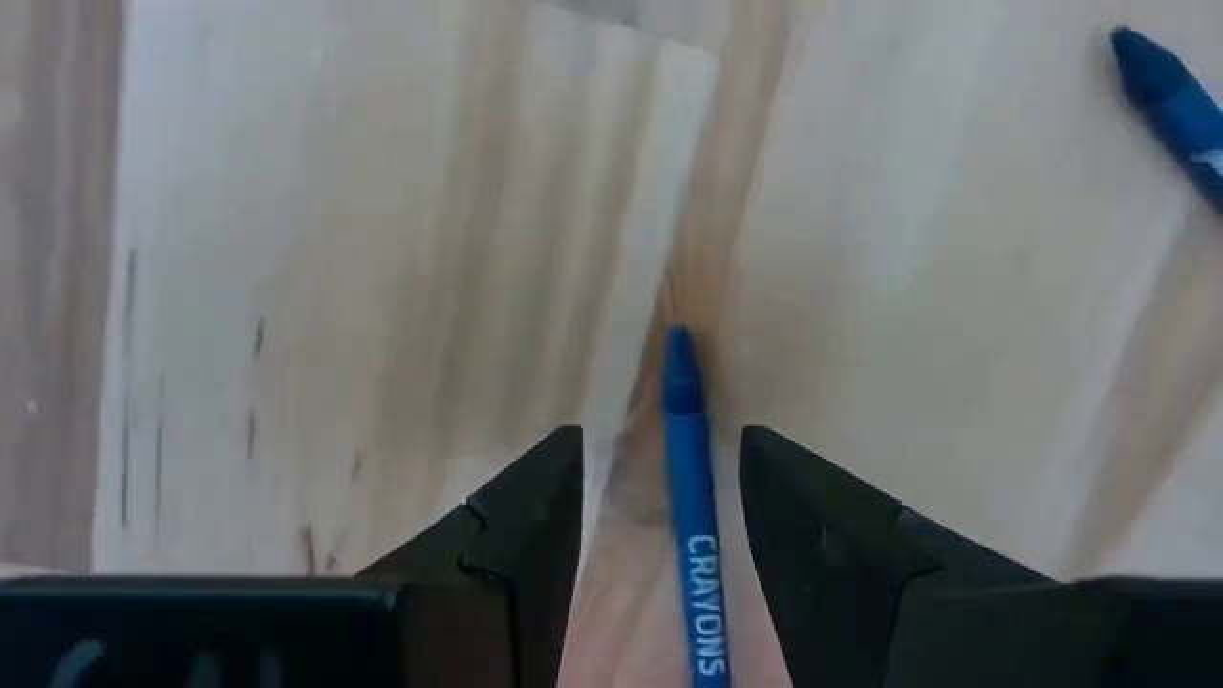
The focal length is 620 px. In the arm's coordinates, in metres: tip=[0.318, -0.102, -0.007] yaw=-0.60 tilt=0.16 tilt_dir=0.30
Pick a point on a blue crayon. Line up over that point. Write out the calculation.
Blue crayon: at (690, 499)
Going straight down, the gripper lands at: (670, 452)
Offset right in the image ≈ 0.004 m
Offset up in the image ≈ -0.009 m
Image right, in the arm's axes = (cos(yaw), sin(yaw)) = (cos(-0.60), sin(-0.60)) = (0.825, -0.565)
Image up, in the arm's axes = (-sin(yaw), cos(yaw)) = (0.565, 0.825)
Move = offset right × image right + offset up × image up = 0.004 × (0.825, -0.565) + (-0.009) × (0.565, 0.825) = (-0.002, -0.010) m
Goal = tip + move = (0.318, -0.102) + (-0.002, -0.010) = (0.316, -0.112) m
Length of the move = √((-0.002)² + (-0.010)²) = 0.010 m
Lined up before moving (within 0.02 m)? 0.010 < 0.02, so yes
